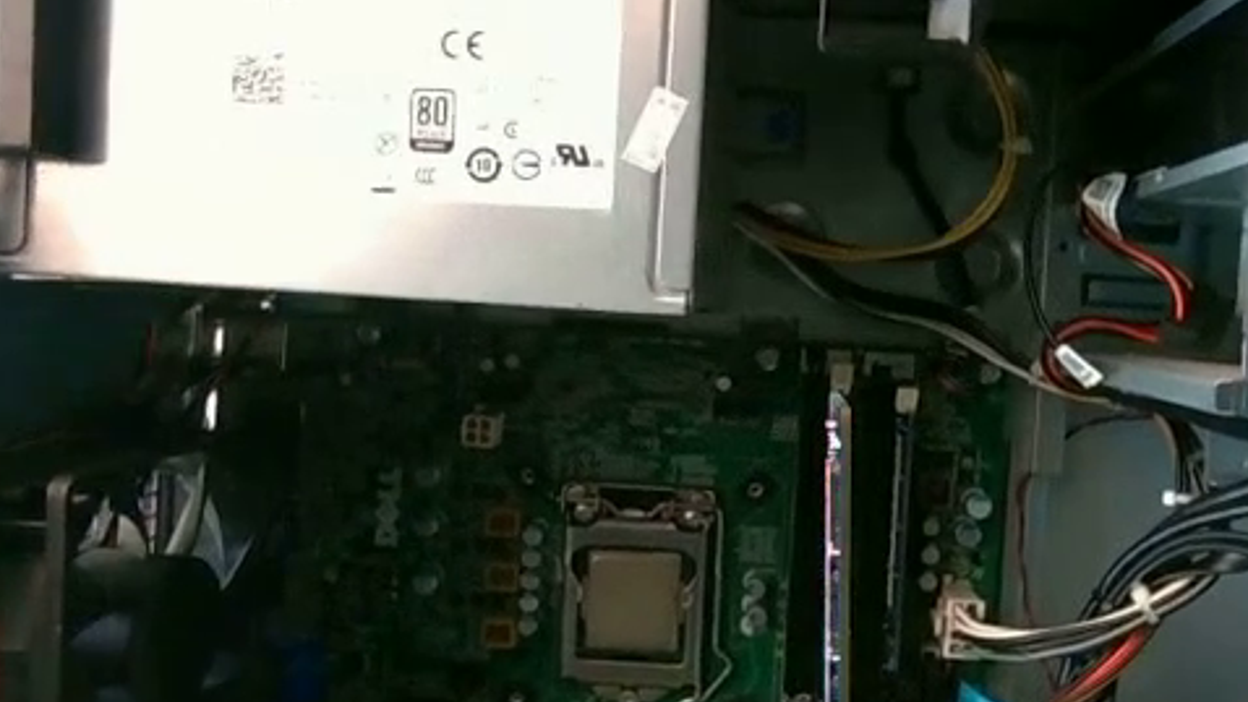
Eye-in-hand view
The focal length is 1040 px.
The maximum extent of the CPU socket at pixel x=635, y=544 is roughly 6.5 centimetres.
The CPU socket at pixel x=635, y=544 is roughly 4.7 centimetres across.
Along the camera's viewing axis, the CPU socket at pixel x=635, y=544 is 33.6 centimetres out.
